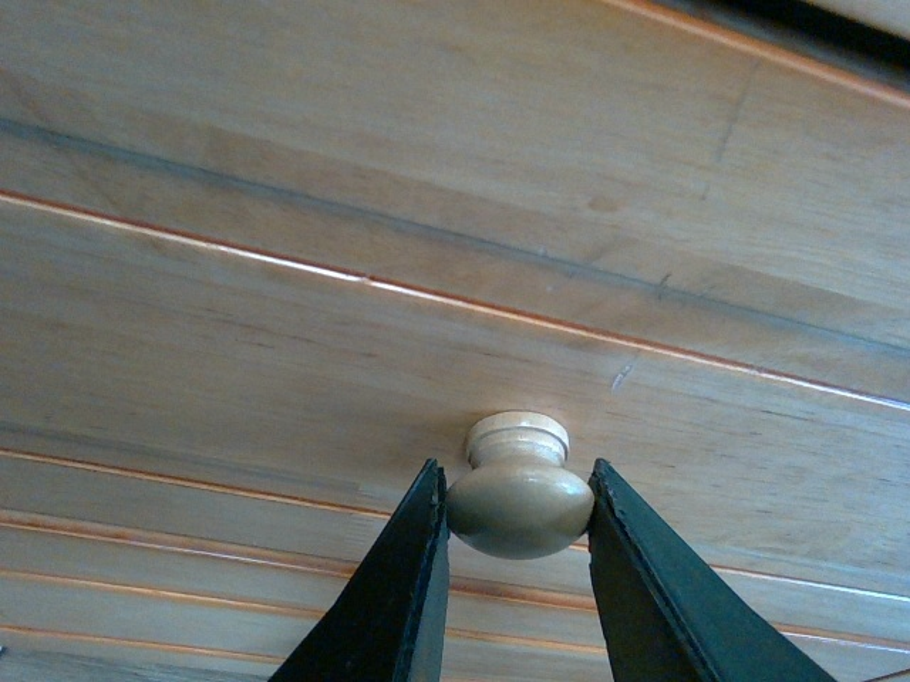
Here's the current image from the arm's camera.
Question: What distance separates the knob from the camera?
Answer: 8.7 centimetres

Question: Tell me the width of the knob in the real world.
Answer: 2.0 centimetres

